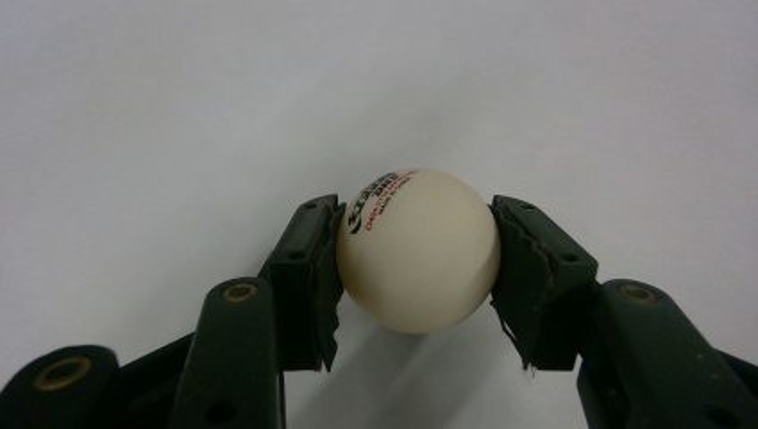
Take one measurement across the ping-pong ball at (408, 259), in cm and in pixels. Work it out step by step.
True size ≈ 3.3 cm
Opposite edges: (362, 306), (475, 194)
Size in pixels = √((475 − 362)² + (306 − 194)²) = 159 px
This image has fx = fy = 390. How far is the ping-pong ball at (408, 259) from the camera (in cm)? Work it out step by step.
Distance from the camera = focal length × true size ÷ size in pixels = 390 × 3.3 ÷ 159 = 8.1 cm
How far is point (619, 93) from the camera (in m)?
0.155
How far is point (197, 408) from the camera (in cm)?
4.5
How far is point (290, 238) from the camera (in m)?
0.077
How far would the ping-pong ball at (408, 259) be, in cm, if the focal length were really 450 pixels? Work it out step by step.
Distance from the camera = focal length × true size ÷ size in pixels = 450 × 3.3 ÷ 159 = 9.3 cm
